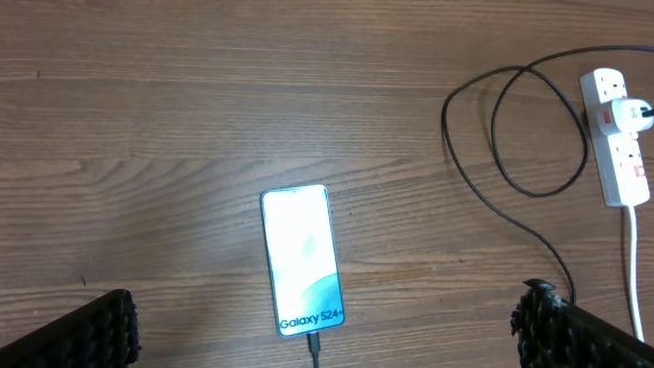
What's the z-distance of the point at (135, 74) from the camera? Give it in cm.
Roughly 39.8 cm.
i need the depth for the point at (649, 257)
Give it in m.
Roughly 0.567 m.
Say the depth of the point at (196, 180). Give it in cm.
Roughly 39.9 cm.
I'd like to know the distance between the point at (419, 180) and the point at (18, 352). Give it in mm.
Roughly 447 mm.
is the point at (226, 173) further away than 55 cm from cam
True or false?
False.
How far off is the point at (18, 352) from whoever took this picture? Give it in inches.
Roughly 2.5 in.
